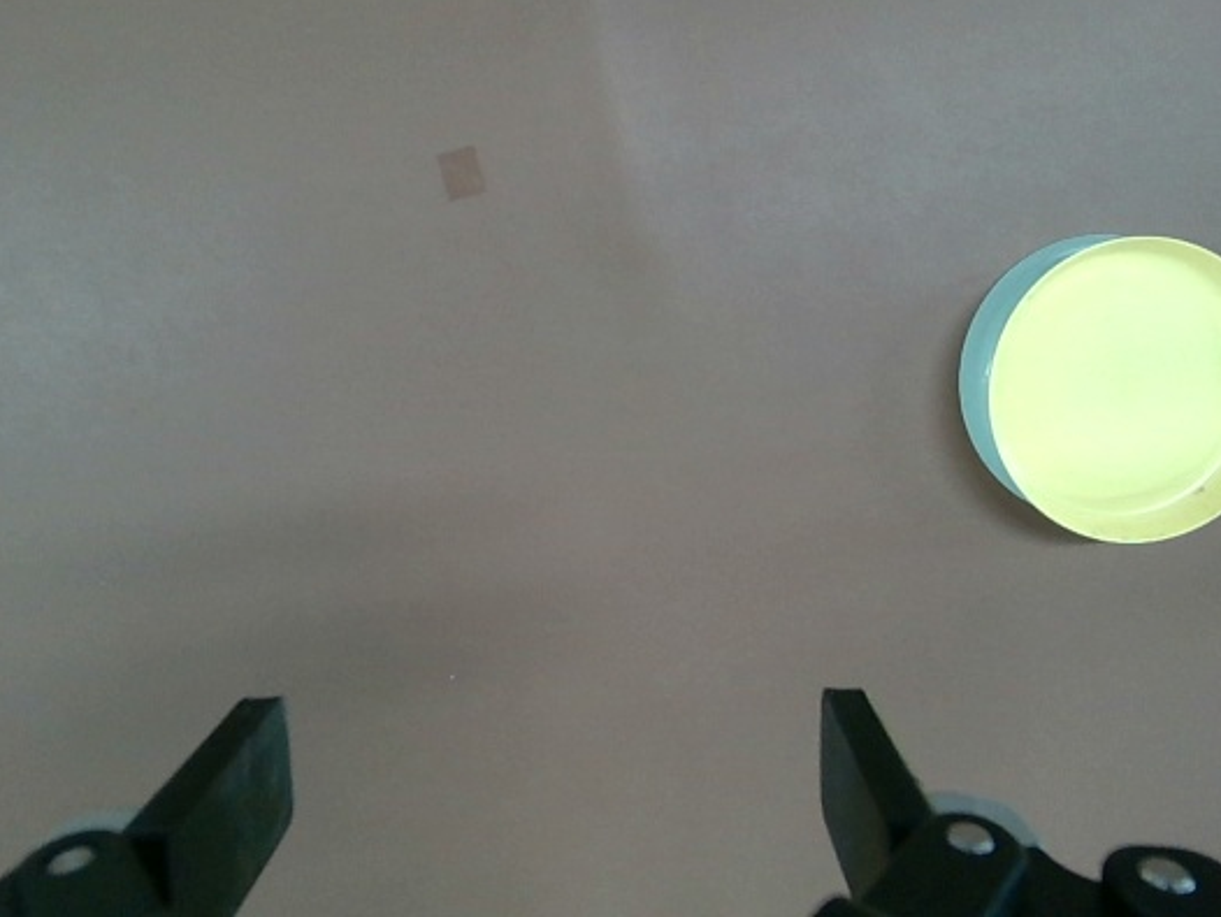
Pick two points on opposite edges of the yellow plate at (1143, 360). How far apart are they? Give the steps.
Real size ~ 18.6 cm
Edges: (1139, 237), (1139, 542)
Apparent size = 542 - 237 = 305 px
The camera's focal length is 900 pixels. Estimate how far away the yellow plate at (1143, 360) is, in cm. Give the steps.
Depth = focal length * real size / apparent size = 900 * 18.6 / 305 = 54.9 cm
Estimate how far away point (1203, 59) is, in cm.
55.7
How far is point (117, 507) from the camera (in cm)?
56.1
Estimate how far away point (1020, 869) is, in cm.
9.9
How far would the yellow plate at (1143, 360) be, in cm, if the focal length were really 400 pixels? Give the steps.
Depth = focal length * real size / apparent size = 400 * 18.6 / 305 = 24.4 cm
